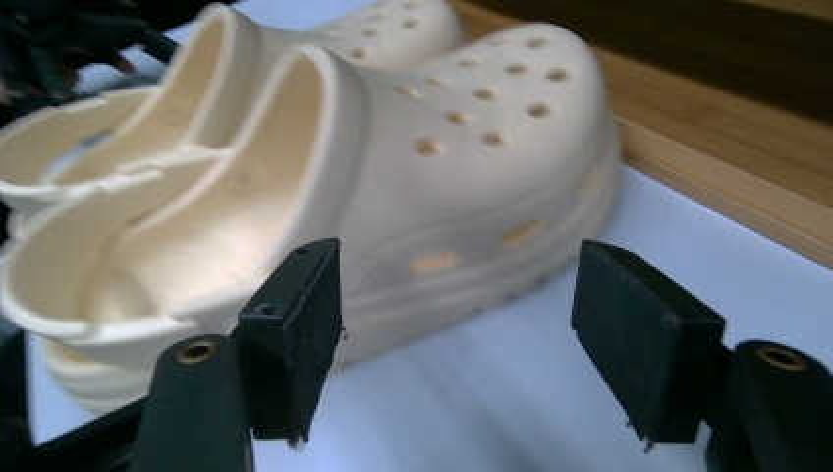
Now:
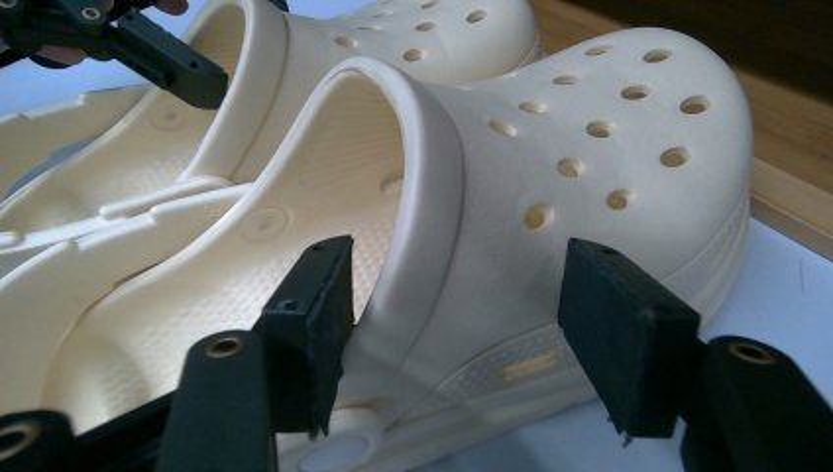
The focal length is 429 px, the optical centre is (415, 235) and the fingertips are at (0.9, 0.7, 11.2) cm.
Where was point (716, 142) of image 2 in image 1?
[573, 100]
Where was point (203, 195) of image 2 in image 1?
[197, 157]
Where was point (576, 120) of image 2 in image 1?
[468, 88]
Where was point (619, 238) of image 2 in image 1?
[493, 166]
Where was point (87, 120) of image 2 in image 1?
[110, 116]
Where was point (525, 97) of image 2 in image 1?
[432, 74]
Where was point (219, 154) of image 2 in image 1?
[208, 129]
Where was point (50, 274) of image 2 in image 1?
[81, 212]
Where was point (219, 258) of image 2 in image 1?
[208, 208]
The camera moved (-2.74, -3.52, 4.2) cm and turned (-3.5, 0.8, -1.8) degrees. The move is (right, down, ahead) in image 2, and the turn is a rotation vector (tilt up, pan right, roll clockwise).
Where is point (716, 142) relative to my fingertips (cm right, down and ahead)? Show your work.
In image 1: (573, 100)
Lens distortion: small
Corrected for the turn = (573, 100) rotated by (3.5, -0.8, 1.8) degrees = (574, 76)
Shift in x = 574 − 716 = -142 px
Pixels from centre = 574 − 415 = 159 px
Depth = (focal length × move right − pixels from centre × move ahead) / shift = (429 × (-2.74) − 159 × 4.2) / (-142) = (-1175.46 − 667.8) / (-142) = -1843.26 / (-142) = 13.0 cm
Right of the camera = (x − centre x) × depth / focal length = (716 − 415) × 13.0 / 429 = 9.1 cm
Down from the camera = (y − centre y) × depth / focal length = (142 − 235) × 13.0 / 429 = -2.8 cm
From the fingertips = (right, down, depth) − fingertips = (9.1, -2.8, 13.0) − (0.9, 0.7, 11.2) = (8.2, -3.5, 1.8) cm
Between the fingers? no
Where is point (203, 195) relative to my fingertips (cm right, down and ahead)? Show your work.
In image 1: (197, 157)
Lens distortion: small
Corrected for the turn = (197, 157) rotated by (3.5, -0.8, 1.8) degrees = (189, 122)
Shift in y = 122 − 195 = -73 px
Pixels from centre = 122 − 235 = -113 px
Depth = (focal length × move down − pixels from centre × move ahead) / shift = (429 × (-3.52) − (-113) × 4.2) / (-73) = (-1510.08 − (-474.6)) / (-73) = -1035.48 / (-73) = 14.2 cm
Right of the camera = (x − centre x) × depth / focal length = (203 − 415) × 14.2 / 429 = -7.0 cm
Down from the camera = (y − centre y) × depth / focal length = (195 − 235) × 14.2 / 429 = -1.3 cm
From the fingertips = (right, down, depth) − fingertips = (-7.0, -1.3, 14.2) − (0.9, 0.7, 11.2) = (-7.9, -2.0, 3.0) cm
Between the fingers? no
